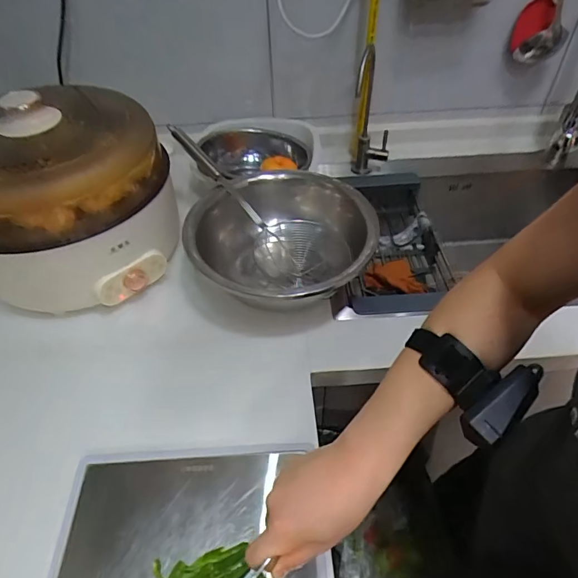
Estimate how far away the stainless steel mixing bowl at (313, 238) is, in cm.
70.4
